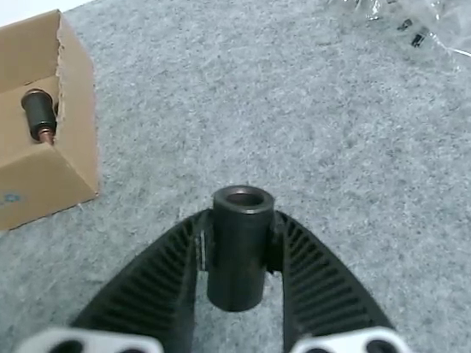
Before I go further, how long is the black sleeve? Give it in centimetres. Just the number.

4

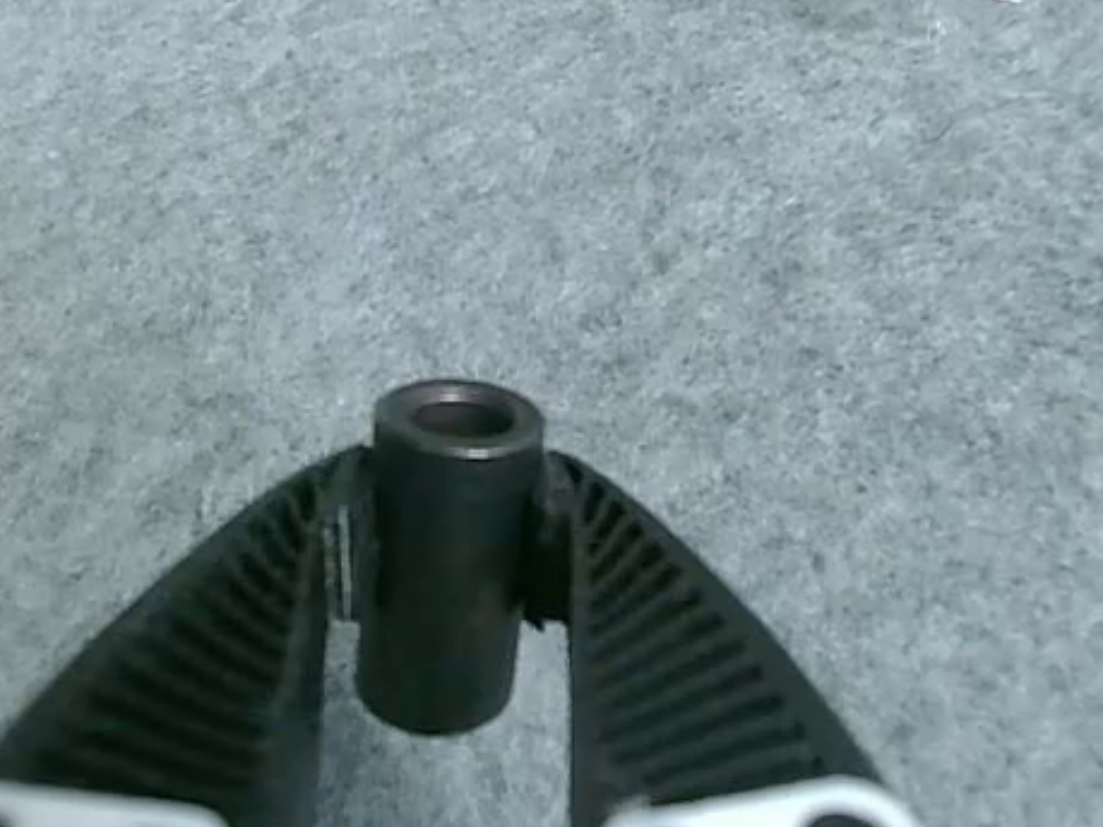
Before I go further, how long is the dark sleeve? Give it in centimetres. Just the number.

4

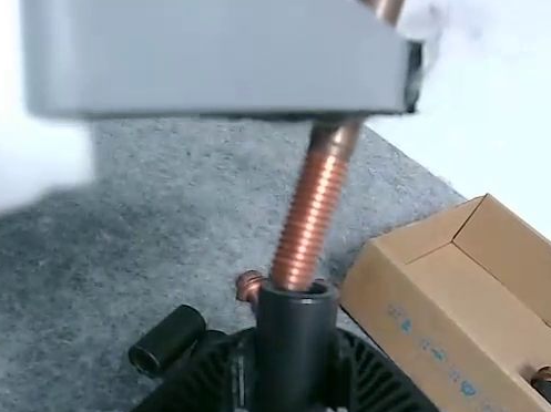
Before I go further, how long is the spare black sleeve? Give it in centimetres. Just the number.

4

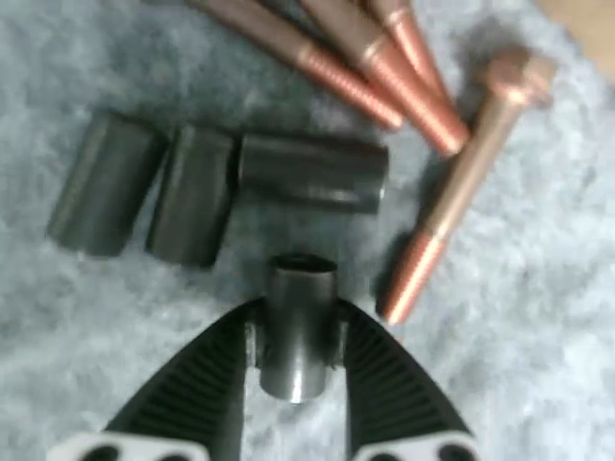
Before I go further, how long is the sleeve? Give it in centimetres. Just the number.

4

